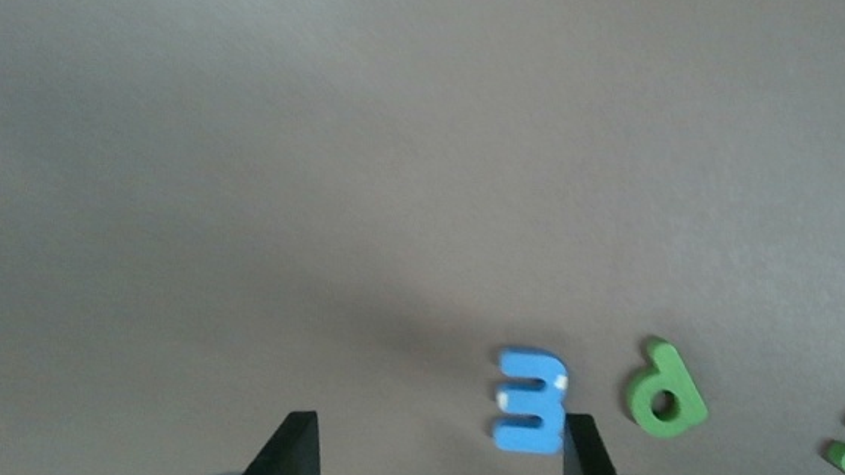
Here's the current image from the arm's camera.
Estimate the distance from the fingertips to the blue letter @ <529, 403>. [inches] From the fingertips, the distance to the blue letter @ <529, 403> comes to 2.1 in.
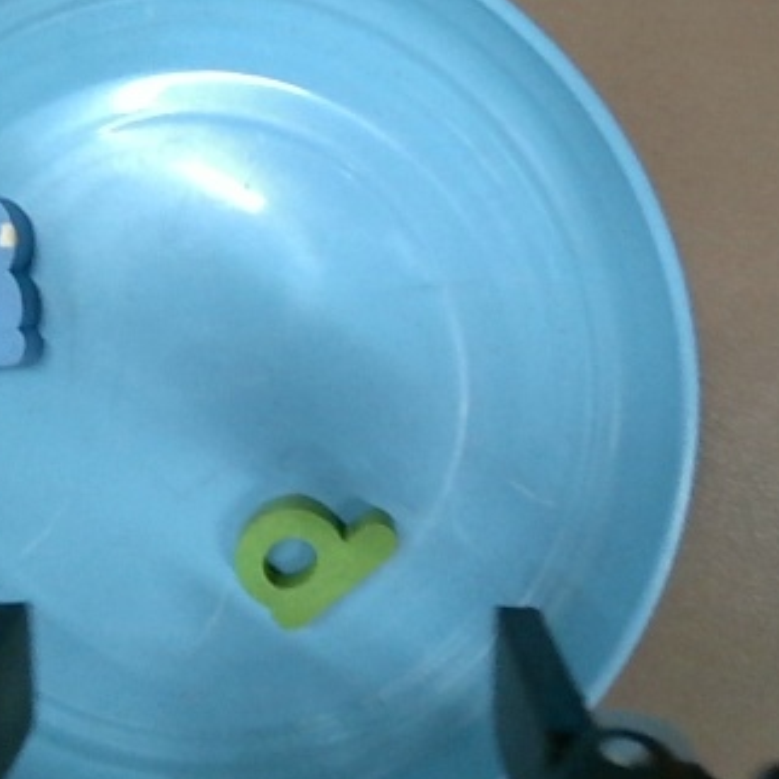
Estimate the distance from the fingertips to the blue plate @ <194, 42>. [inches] From the fingertips, the distance to the blue plate comes to 4.8 in.
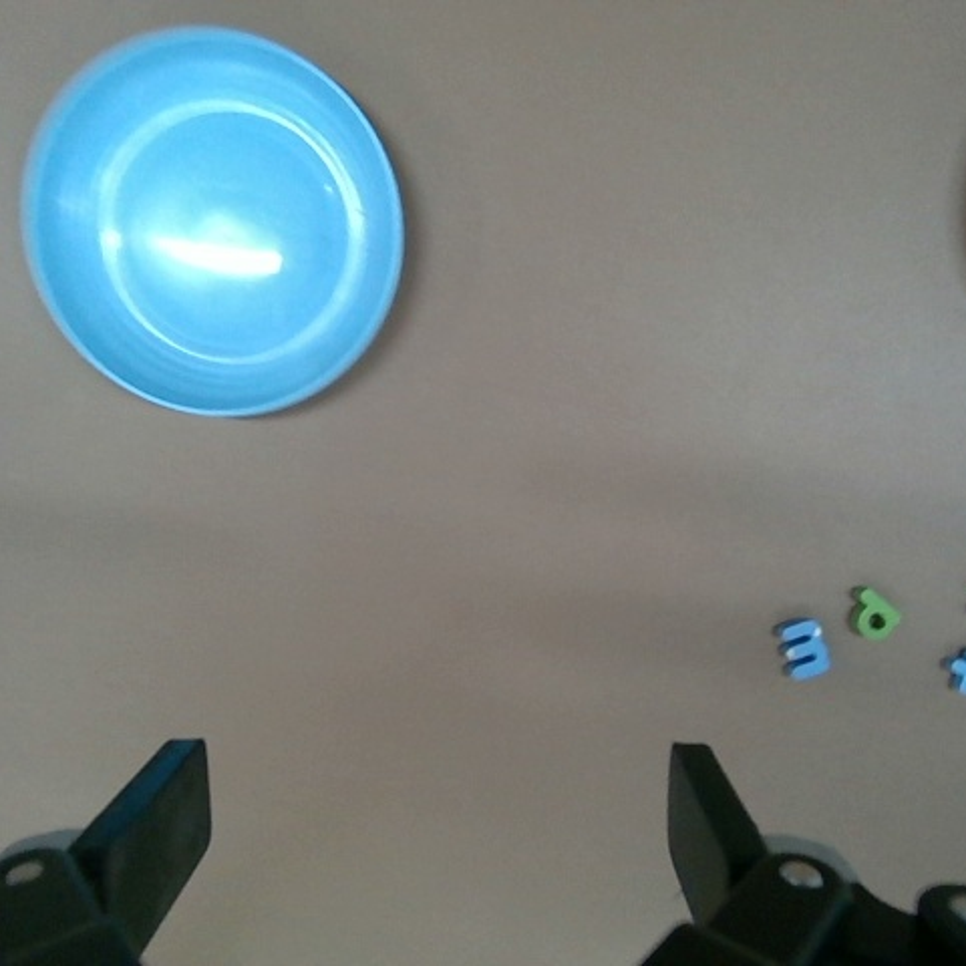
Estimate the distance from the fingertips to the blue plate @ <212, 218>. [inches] From the fingertips, the distance to the blue plate comes to 14.8 in.
